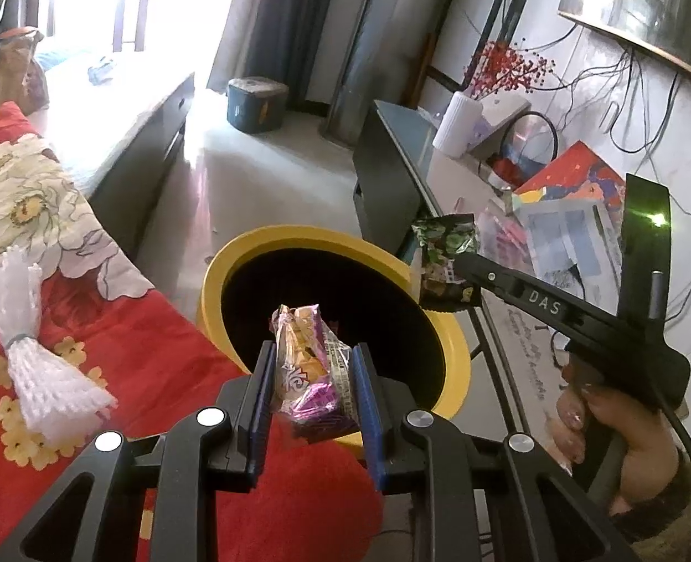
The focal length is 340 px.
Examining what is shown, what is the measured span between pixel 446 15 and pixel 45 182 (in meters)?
1.898

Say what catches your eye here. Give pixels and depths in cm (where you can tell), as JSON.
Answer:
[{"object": "yellow bin", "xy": [451, 349], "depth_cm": 33.8}, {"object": "crinkly clear wrapper", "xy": [313, 371]}]

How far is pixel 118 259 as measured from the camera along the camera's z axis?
206mm

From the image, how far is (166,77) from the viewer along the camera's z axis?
2.945 feet

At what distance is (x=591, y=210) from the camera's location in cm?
59.0

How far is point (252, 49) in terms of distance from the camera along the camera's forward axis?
1503 mm

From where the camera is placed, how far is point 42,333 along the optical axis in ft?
0.497

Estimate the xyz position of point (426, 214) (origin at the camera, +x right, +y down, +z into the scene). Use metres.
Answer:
(0.186, -0.150, 0.757)

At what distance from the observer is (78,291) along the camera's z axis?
18.1 cm

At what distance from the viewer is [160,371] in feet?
0.561

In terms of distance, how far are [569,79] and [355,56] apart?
113.5 cm

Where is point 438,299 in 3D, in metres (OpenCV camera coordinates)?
(0.068, 0.013, 0.241)

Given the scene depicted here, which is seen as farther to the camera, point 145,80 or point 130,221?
point 145,80

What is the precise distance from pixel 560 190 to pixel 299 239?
69.4 cm

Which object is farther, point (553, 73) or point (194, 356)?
point (553, 73)

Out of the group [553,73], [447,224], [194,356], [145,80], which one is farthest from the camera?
[145,80]

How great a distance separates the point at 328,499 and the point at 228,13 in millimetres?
2025

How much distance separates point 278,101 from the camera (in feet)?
5.117
